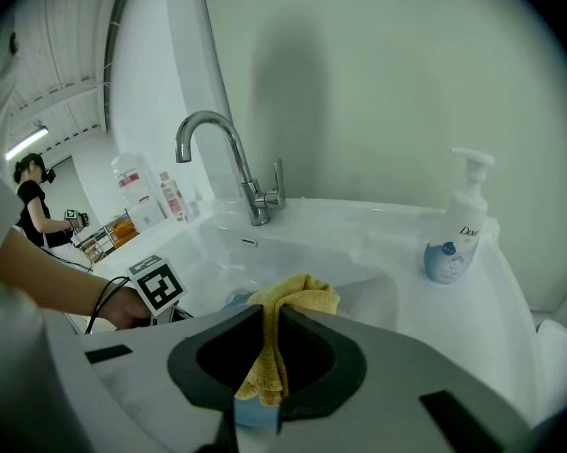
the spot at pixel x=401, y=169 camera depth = 318 millimetres
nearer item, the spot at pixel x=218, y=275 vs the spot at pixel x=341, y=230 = the spot at pixel x=341, y=230
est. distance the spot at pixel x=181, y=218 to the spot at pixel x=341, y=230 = 561 millimetres
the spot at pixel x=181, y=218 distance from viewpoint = 514 millimetres
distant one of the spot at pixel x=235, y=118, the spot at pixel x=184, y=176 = the spot at pixel x=184, y=176
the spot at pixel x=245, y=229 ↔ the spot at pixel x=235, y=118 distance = 442 millimetres
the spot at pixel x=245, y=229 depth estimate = 360 millimetres
